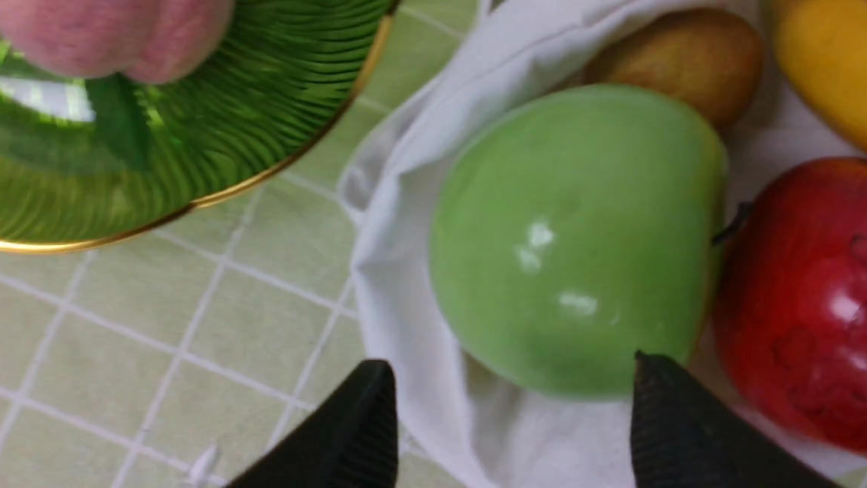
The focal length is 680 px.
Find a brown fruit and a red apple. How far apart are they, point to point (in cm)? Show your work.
Brown fruit: at (679, 60), depth ≈ 20.3 cm
Red apple: at (837, 300), depth ≈ 16.6 cm
Gap in the image plane ≈ 7.3 cm
Depth gap = 20.3 - 16.6 = 3.7 cm
Total distance = sqrt(gap in the image plane^2 + depth gap^2) = sqrt(7.3^2 + 3.7^2) = 8.2 cm
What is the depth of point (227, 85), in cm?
26.9
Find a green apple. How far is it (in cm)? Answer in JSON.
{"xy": [574, 240], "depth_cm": 15.3}
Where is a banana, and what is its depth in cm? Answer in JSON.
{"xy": [859, 74], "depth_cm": 18.4}
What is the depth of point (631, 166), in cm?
15.6
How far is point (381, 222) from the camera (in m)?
0.195
